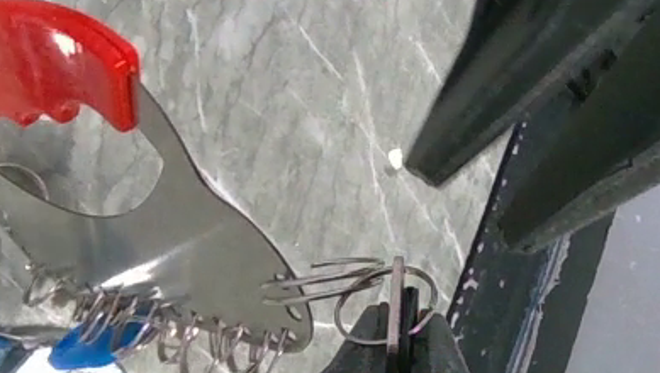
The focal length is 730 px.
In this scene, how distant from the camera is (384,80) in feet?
1.169

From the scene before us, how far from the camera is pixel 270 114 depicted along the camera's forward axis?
1.054 feet

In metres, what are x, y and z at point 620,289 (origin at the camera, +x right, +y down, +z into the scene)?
(0.204, 0.072, 0.488)

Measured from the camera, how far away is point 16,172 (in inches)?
10.31

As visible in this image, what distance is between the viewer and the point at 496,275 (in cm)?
41.3

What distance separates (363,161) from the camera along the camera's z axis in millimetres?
352

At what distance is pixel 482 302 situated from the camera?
0.409 meters

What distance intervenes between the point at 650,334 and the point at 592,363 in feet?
0.254

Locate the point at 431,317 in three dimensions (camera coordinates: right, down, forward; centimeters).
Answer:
(1.9, 2.4, 13.2)

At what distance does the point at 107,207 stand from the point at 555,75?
210 millimetres

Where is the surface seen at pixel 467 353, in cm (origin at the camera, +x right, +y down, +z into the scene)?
(7.8, 9.5, 40.4)

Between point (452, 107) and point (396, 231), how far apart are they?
242mm

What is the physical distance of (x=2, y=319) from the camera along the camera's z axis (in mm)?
266

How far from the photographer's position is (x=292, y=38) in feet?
1.065

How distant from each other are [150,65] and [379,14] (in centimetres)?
11.5

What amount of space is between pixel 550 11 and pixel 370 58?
0.246 metres

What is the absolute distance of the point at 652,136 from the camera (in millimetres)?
114
